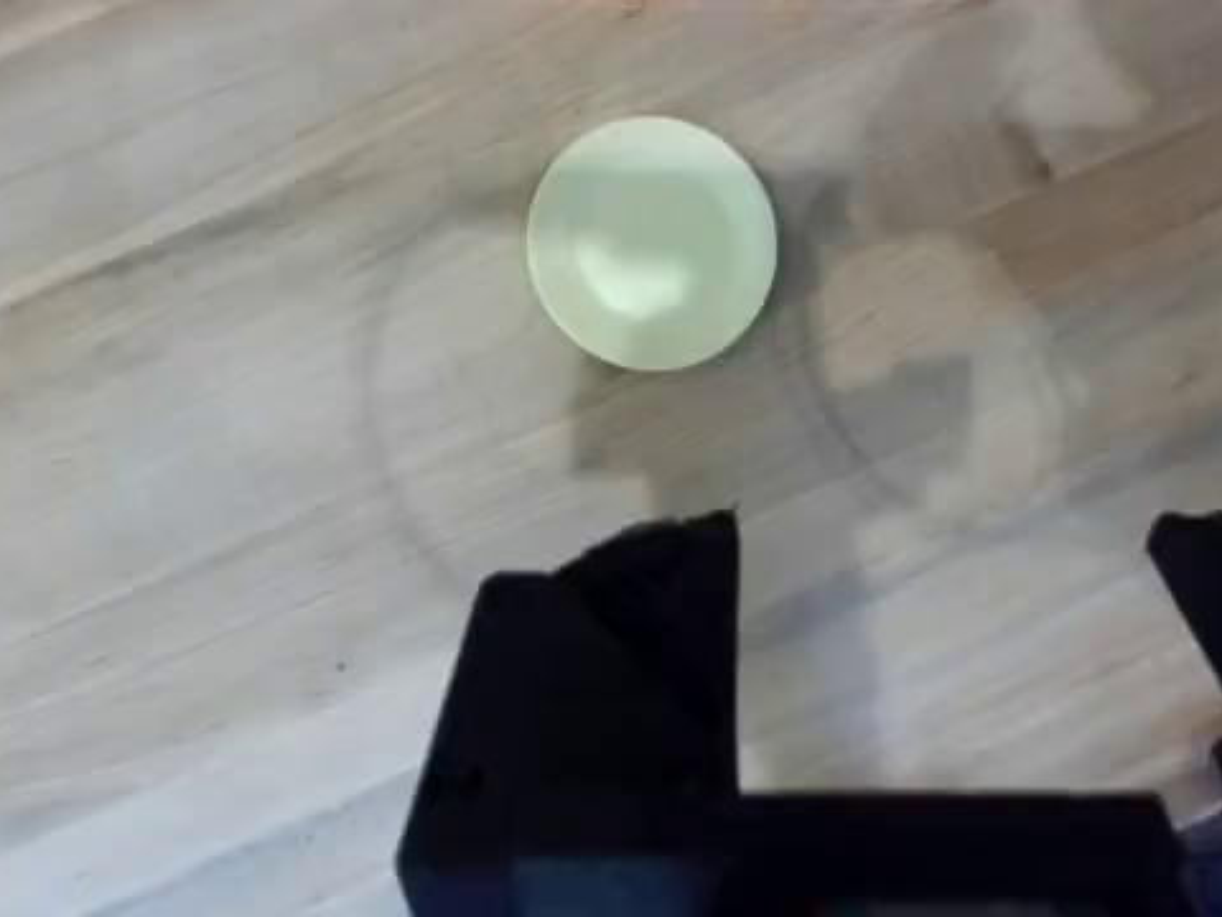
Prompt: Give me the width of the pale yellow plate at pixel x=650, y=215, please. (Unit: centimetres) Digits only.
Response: 11.5

